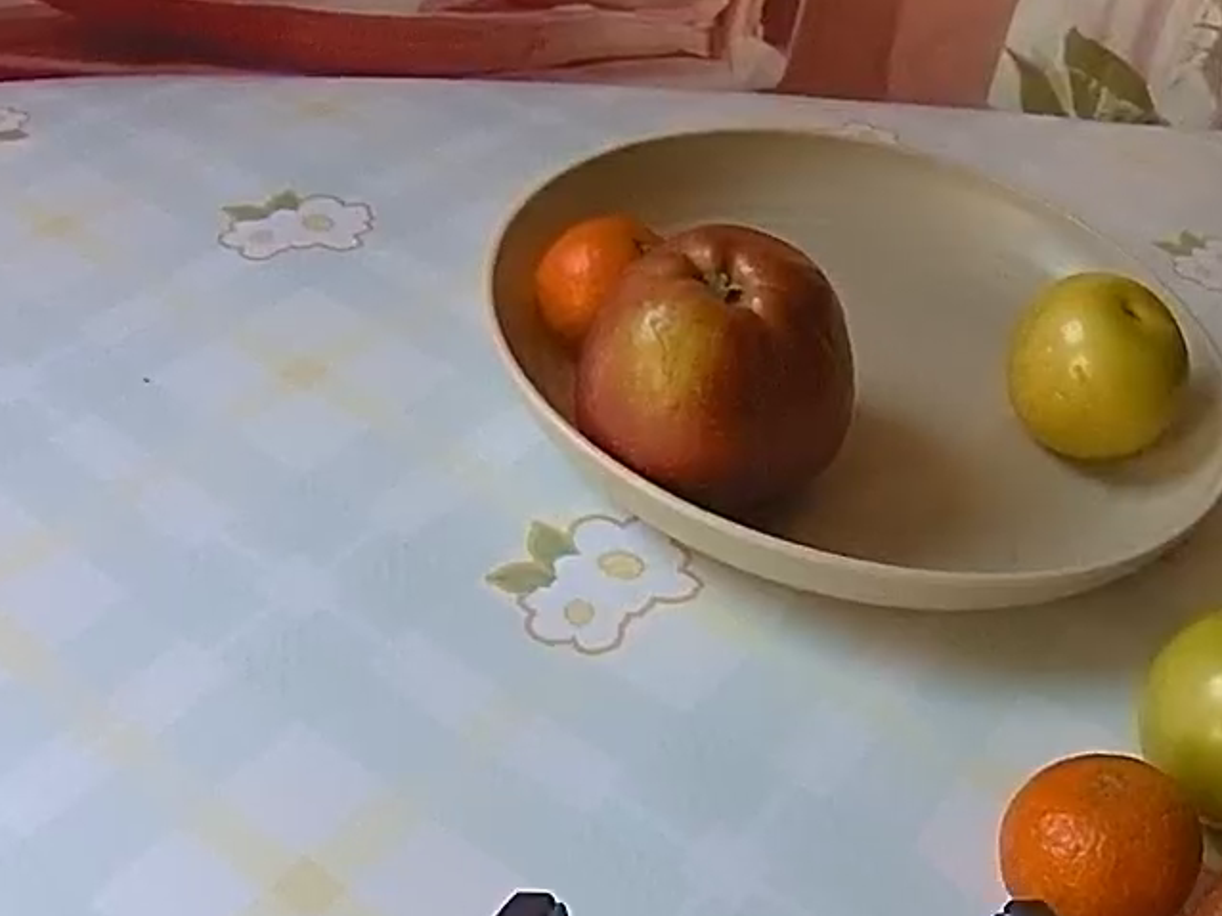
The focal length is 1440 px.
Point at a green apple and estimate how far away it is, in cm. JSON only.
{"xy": [1102, 362], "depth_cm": 34.0}
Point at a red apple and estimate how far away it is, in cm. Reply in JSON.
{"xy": [720, 352], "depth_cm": 28.6}
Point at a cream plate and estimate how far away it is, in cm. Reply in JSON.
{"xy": [943, 509], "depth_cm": 34.3}
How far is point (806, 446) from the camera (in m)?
0.306
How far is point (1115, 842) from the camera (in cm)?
24.7
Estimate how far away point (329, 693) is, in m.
0.273
